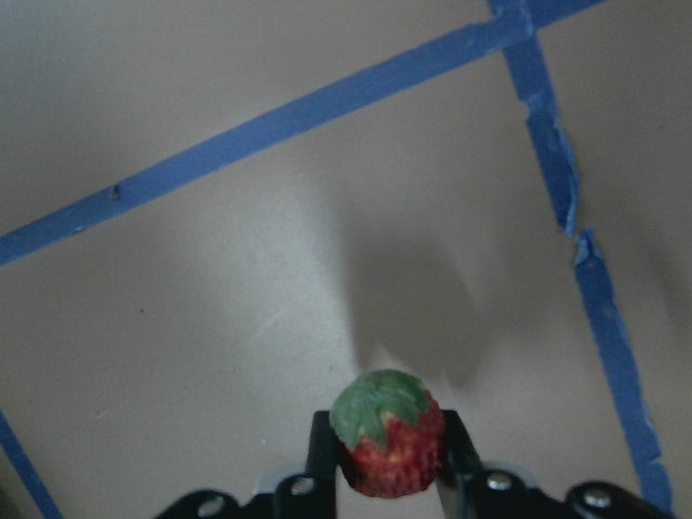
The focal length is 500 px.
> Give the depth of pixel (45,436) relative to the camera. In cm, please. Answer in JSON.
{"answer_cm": 20.8}
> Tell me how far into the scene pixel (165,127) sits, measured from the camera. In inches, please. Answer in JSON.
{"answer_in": 6.4}
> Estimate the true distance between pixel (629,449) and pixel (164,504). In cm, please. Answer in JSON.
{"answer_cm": 17.9}
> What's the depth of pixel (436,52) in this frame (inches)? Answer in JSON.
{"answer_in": 5.7}
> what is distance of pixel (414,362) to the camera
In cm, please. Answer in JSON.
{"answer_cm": 17.2}
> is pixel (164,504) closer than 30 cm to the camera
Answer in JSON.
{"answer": true}
